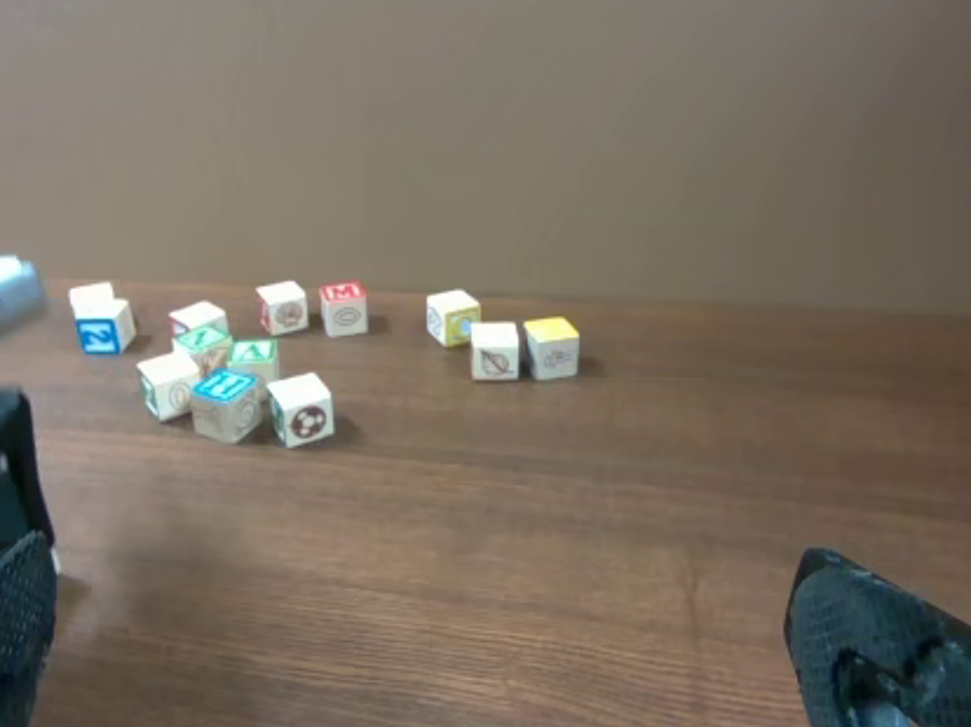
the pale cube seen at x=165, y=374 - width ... 3 cm.
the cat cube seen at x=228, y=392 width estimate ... 4 cm.
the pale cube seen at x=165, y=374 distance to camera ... 47 cm.
